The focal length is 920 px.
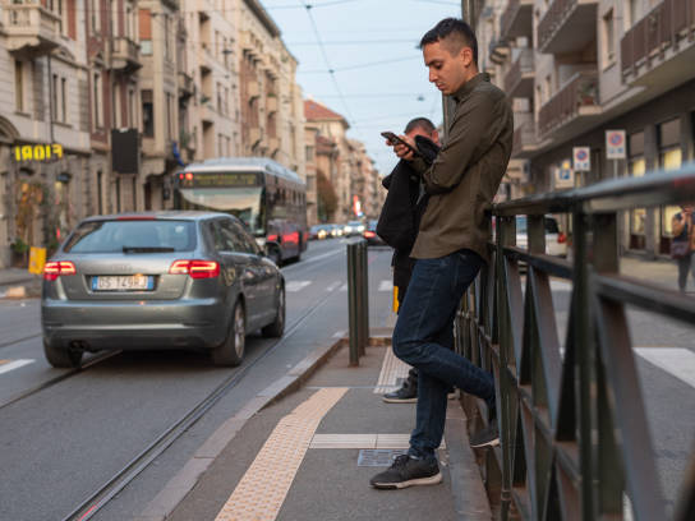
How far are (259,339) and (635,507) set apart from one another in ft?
32.1

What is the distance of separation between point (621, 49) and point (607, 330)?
2435 cm

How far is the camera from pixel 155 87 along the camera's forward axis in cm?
4564

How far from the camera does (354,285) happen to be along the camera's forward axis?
336 inches

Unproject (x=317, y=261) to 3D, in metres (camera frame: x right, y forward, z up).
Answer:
(-1.10, 33.77, -0.02)

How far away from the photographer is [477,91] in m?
3.87

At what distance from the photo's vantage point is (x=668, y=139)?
24478 millimetres

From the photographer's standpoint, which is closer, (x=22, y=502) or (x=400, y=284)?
(x=22, y=502)

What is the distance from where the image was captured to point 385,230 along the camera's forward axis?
4.72m

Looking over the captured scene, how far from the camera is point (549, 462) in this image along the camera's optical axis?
2442mm

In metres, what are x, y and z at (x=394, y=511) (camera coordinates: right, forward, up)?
(0.20, 3.97, -1.08)

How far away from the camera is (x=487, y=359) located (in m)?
4.35

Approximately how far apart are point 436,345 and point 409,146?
94cm

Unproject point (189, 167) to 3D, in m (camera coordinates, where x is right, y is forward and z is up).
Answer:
(-4.37, 25.51, 2.57)

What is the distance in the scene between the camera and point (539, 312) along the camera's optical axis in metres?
2.66

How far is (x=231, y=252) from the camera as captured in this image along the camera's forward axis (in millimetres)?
9350

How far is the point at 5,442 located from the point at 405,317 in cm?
318

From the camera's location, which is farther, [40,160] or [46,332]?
[40,160]

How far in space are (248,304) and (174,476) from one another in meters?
5.03

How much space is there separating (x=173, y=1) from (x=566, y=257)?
49.3 m

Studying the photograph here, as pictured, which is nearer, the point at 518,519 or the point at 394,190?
the point at 518,519

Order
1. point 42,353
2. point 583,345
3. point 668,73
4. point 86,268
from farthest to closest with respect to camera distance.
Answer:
point 668,73 → point 42,353 → point 86,268 → point 583,345

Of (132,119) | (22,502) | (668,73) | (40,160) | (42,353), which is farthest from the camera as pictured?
(132,119)
